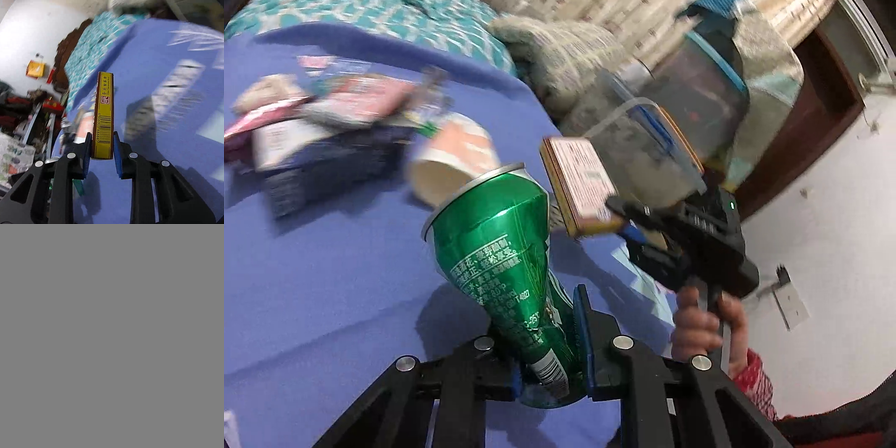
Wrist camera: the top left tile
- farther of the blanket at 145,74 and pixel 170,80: the blanket at 145,74
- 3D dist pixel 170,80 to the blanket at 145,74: 7.2 cm
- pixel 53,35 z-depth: 157.2 cm
